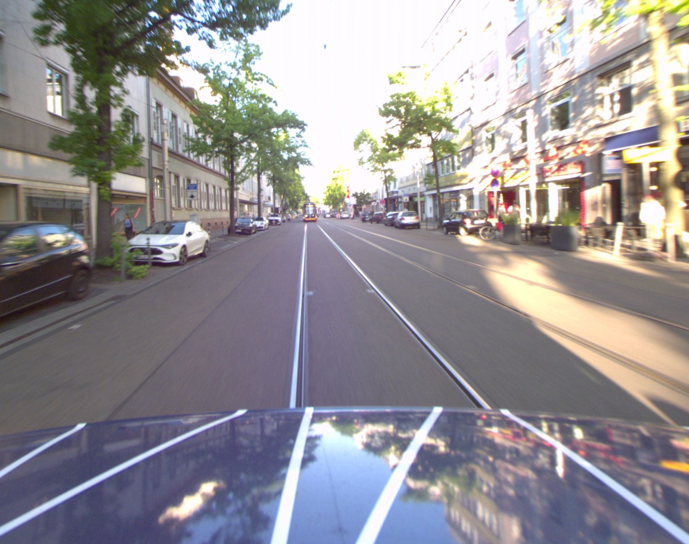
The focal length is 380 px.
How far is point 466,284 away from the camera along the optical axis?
868cm

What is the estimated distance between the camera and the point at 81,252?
7.43 meters

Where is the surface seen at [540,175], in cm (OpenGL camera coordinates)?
(1112, 569, -2237)

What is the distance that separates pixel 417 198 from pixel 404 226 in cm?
1283

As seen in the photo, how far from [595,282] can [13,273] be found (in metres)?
10.8

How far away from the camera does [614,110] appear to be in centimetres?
1783

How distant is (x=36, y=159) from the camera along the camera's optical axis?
475 inches

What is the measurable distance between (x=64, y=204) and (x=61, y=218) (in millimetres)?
645

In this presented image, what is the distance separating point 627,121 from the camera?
16322 millimetres

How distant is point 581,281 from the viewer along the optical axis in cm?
888

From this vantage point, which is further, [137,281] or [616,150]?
[616,150]

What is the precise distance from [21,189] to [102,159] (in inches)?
203

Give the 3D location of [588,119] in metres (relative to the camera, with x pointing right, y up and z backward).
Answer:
(11.49, 7.31, -18.36)

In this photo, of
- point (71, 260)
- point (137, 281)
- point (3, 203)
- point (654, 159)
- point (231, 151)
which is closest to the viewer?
point (71, 260)

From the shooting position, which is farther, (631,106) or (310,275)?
(631,106)

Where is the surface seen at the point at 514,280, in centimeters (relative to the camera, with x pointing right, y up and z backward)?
(372, -11, -895)

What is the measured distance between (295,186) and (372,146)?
1359 inches

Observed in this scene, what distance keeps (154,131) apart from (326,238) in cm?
1274

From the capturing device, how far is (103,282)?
813 centimetres

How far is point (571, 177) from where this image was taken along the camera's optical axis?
20.1 m

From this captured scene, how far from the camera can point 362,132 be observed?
1608 inches

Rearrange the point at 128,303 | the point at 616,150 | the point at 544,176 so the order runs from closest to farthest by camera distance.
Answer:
the point at 128,303
the point at 616,150
the point at 544,176

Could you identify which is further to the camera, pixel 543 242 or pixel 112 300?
pixel 543 242
